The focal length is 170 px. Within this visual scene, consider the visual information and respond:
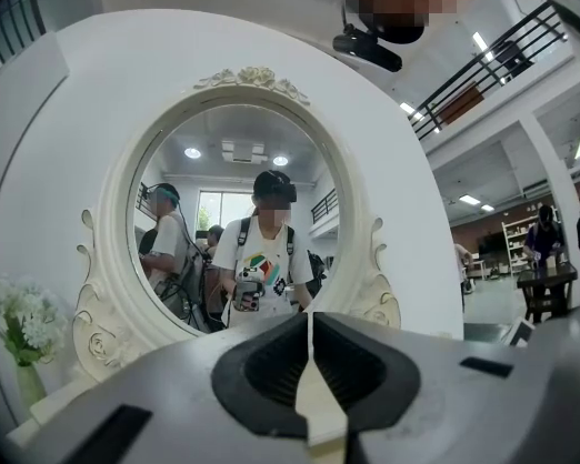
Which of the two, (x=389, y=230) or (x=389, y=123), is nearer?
(x=389, y=230)

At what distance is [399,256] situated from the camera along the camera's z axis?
0.38 m

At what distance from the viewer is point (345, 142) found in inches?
15.30

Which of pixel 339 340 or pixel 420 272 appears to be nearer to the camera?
pixel 339 340

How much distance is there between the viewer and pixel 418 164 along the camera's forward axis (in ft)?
1.99

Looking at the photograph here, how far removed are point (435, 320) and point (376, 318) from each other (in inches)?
12.33

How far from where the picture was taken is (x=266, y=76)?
14.05 inches

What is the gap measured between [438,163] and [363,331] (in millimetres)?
3292

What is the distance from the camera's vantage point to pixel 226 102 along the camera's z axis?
1.254 ft

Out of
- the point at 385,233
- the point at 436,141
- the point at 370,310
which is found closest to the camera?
the point at 370,310

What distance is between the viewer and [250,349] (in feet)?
0.20

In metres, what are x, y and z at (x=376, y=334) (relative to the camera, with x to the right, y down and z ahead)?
(0.040, 0.050, 0.066)

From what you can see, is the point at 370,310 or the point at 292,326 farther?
the point at 370,310

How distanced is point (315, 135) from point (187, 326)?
522 mm

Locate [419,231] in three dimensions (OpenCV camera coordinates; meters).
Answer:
(0.426, 0.000, 0.457)

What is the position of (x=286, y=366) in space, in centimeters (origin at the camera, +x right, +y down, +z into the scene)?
(-0.4, 7.4, 7.8)

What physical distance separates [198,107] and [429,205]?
0.86m

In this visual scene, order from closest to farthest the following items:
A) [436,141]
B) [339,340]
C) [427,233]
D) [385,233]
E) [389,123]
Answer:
1. [339,340]
2. [385,233]
3. [427,233]
4. [389,123]
5. [436,141]

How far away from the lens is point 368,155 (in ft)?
1.50

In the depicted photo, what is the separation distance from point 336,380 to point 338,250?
285mm

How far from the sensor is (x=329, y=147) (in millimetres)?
397

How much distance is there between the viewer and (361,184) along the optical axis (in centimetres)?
36.9

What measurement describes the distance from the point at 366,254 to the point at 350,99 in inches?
25.30
